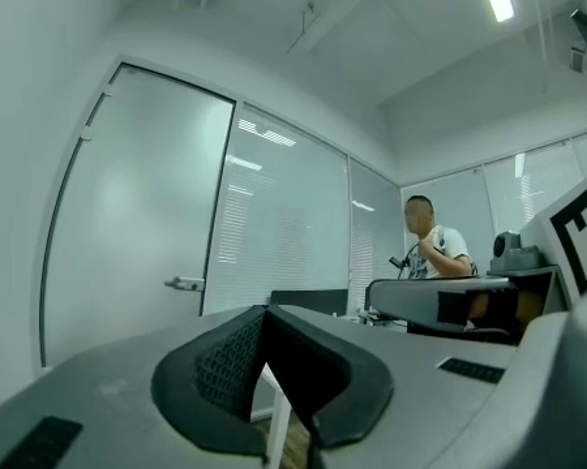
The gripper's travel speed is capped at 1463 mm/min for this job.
(1) What's the camera's distance to the surface at (x=200, y=271)?
Solution: Around 108.0 cm.
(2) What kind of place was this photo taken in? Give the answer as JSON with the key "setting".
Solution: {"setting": "indoor room with glass partition walls"}
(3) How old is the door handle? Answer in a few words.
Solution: Can't tell from the photo.
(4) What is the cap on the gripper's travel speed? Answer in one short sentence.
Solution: The travel speed is capped at 1463 mm/min.
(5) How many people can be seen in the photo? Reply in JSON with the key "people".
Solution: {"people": 1}
(6) Please tell me the depth of the door at pixel (x=133, y=257) as seen from the camera.
Solution: 85.1 cm from the camera.
